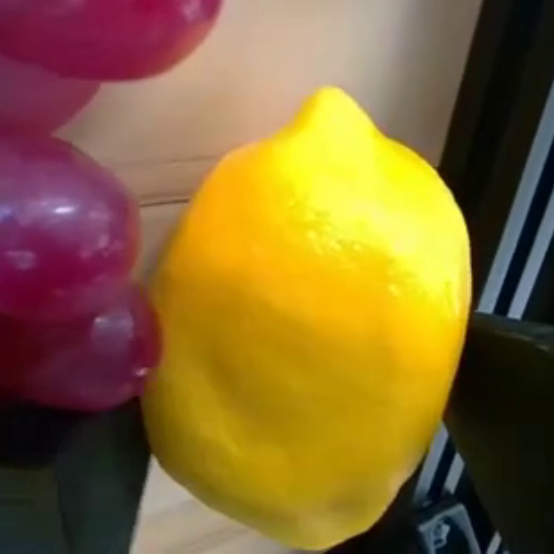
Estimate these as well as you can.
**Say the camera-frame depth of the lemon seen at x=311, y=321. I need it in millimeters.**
75

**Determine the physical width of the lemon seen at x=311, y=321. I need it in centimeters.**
4.4

